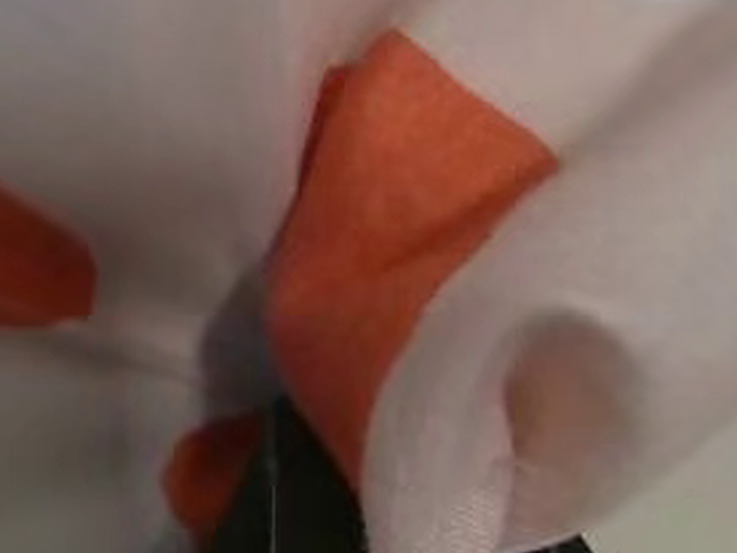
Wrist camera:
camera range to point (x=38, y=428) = 9 centimetres
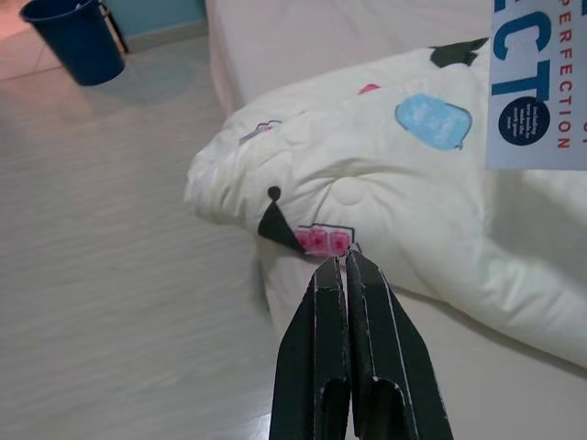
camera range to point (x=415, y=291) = 40 centimetres
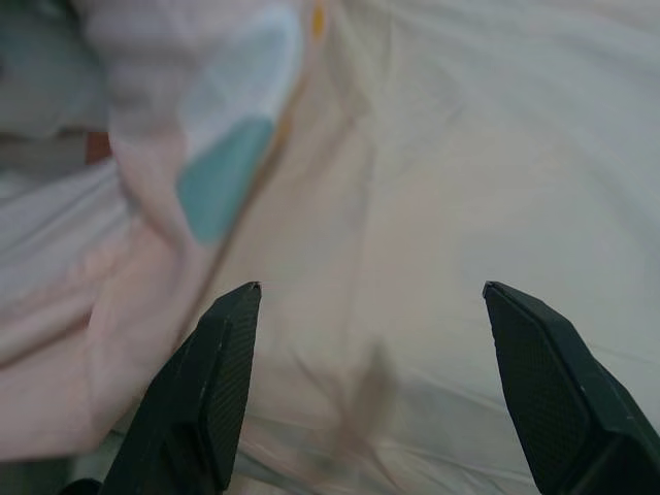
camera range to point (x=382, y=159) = 26 centimetres
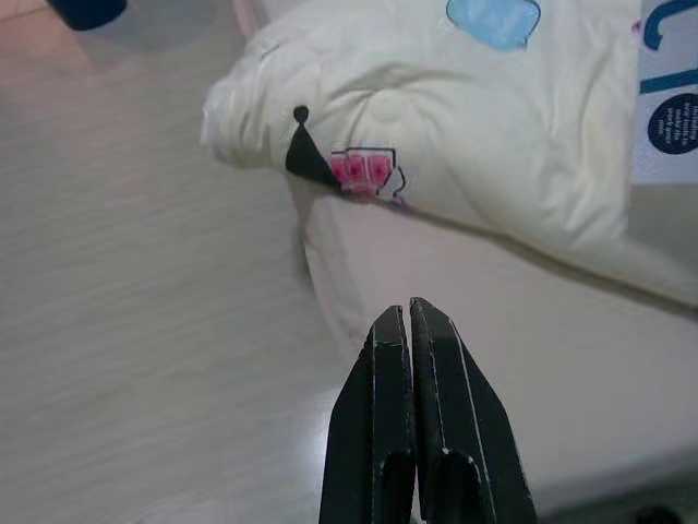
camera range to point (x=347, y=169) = 44 centimetres
